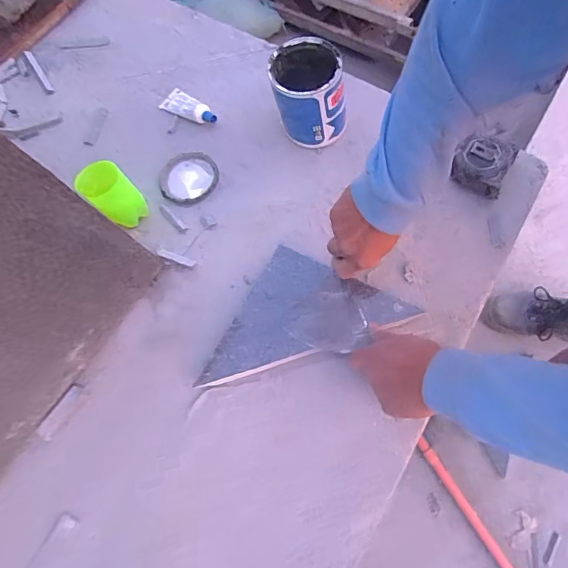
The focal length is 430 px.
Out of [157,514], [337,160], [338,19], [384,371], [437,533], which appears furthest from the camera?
[338,19]

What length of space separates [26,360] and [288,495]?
1.059 feet

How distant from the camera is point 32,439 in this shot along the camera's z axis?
0.60m

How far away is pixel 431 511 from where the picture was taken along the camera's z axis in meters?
0.99

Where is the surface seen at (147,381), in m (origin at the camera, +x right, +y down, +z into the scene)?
(-0.169, 0.121, 0.599)

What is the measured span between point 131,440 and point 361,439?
0.28m

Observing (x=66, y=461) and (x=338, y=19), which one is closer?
(x=66, y=461)

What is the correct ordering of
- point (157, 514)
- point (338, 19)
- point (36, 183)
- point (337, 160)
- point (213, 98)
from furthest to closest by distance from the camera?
point (338, 19)
point (213, 98)
point (337, 160)
point (157, 514)
point (36, 183)

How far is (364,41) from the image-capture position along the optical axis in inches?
61.54

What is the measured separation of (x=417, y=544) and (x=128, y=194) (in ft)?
3.02

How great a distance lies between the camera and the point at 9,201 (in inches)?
15.71

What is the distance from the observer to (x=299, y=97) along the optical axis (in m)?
0.55

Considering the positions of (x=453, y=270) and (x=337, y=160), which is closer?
(x=453, y=270)

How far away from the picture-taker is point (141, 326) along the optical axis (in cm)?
62.5

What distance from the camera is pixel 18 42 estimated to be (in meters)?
0.84

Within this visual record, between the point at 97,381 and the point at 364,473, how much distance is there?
1.162 ft

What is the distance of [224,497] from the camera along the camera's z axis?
0.54m

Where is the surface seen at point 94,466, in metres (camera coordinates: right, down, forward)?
(-0.219, 0.213, 0.580)

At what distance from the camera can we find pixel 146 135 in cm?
72.8

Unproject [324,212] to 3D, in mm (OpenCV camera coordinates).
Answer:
(62, -106, 621)

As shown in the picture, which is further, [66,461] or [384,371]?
[66,461]

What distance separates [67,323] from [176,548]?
28.2cm

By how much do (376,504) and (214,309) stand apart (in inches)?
12.25
